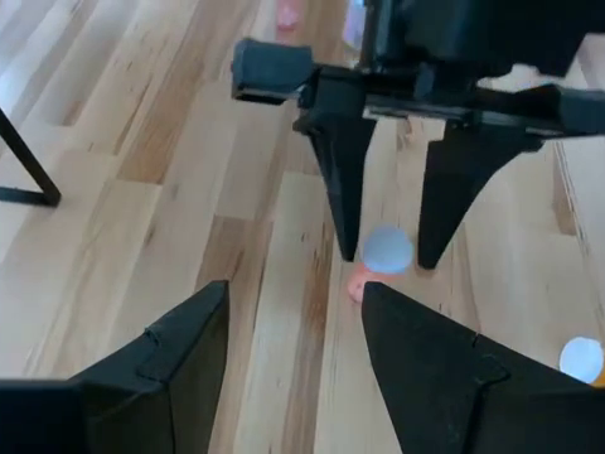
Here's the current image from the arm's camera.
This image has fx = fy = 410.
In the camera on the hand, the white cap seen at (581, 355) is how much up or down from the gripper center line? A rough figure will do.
Down by 4 inches.

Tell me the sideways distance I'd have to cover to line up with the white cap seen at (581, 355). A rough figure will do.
Right by 7 inches.

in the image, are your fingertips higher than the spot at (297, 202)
No.

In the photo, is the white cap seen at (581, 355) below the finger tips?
Yes.

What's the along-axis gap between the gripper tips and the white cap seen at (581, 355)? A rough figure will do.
Around 4 inches.

